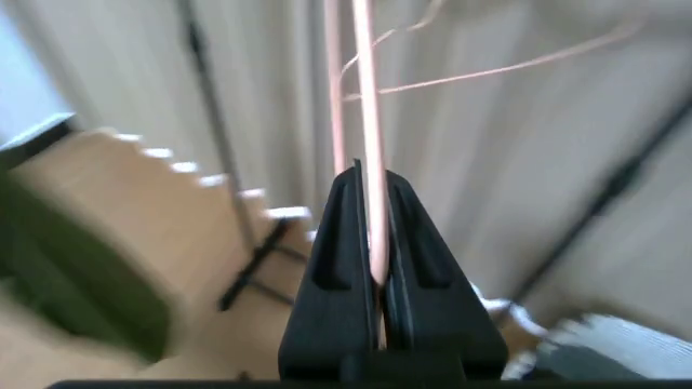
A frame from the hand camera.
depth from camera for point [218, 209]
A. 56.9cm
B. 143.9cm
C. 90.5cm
B.
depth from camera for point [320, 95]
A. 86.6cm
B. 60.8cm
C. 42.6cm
A.
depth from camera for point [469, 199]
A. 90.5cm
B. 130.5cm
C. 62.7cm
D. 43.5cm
A.
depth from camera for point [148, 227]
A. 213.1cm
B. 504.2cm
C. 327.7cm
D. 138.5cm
D.
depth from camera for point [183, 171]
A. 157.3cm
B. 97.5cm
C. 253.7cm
A.
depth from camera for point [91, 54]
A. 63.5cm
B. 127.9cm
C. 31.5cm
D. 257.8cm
B.
